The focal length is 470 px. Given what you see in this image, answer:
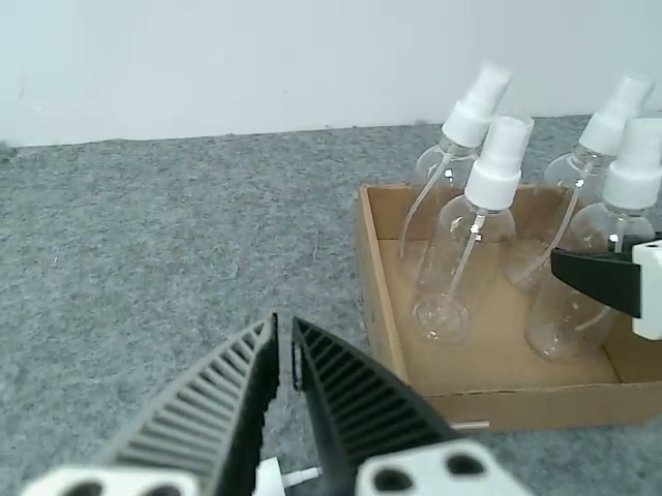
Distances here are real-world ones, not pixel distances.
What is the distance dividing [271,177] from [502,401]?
0.293m

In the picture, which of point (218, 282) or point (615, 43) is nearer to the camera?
point (218, 282)

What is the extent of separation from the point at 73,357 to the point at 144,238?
11.2 centimetres

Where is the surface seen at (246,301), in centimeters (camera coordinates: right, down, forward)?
(-6.3, 3.6, 34.8)

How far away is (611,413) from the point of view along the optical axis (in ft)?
0.920

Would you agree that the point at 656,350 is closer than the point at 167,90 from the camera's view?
Yes

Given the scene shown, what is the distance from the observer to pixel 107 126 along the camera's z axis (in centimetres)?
50.9

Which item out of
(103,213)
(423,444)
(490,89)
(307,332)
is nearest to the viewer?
(423,444)

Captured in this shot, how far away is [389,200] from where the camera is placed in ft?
1.254

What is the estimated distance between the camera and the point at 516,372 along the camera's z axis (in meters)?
0.320

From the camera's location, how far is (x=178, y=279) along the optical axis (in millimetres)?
359

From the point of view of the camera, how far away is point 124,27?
438 millimetres

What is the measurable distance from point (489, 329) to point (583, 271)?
0.343 feet

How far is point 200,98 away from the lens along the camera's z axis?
505 mm

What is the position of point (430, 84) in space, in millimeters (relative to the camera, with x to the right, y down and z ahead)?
(114, -193, 533)

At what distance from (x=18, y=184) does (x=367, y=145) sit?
338 mm

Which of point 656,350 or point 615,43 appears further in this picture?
point 615,43

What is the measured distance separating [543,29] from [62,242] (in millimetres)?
513

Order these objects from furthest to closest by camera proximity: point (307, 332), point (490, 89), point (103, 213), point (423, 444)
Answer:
point (103, 213) → point (490, 89) → point (307, 332) → point (423, 444)

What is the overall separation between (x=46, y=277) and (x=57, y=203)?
0.090m

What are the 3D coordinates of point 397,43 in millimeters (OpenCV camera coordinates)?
(71, -220, 493)

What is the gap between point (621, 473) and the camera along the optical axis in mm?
272

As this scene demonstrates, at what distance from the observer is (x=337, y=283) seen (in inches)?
14.32
